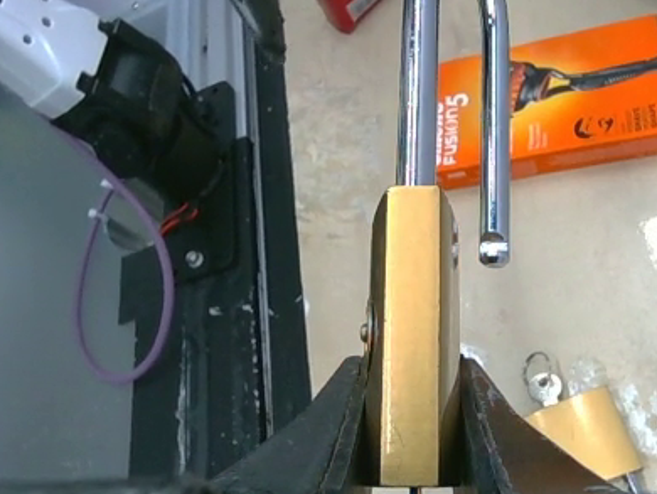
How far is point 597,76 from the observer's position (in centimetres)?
43.9

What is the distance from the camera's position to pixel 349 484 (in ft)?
0.277

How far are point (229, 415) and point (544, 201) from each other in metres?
0.270

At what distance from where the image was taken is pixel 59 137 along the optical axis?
737 millimetres

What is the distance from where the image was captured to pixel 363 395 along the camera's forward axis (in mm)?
115

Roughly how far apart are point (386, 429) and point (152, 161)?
1.536 ft

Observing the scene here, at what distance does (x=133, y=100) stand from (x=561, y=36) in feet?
1.002

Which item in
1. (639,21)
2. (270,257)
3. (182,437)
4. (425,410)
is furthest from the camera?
(270,257)

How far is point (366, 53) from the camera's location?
0.587 m

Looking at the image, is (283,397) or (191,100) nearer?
(283,397)

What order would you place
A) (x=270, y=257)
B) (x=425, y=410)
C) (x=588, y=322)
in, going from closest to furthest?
1. (x=425, y=410)
2. (x=588, y=322)
3. (x=270, y=257)

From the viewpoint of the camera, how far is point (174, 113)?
1.719ft

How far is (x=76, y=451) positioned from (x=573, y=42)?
19.04 inches

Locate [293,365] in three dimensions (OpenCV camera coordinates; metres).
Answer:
(-0.024, 0.085, 0.482)

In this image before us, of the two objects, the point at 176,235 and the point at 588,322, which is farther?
the point at 176,235

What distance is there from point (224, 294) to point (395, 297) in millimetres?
449

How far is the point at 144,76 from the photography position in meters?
0.497

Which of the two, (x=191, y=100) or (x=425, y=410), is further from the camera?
(x=191, y=100)

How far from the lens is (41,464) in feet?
1.794

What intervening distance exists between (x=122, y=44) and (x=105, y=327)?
230mm

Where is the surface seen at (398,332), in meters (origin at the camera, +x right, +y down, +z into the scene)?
(0.010, 0.013, 0.096)

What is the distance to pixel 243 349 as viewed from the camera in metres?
0.506

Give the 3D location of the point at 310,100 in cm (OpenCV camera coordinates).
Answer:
(-1.4, -12.7, 59.5)
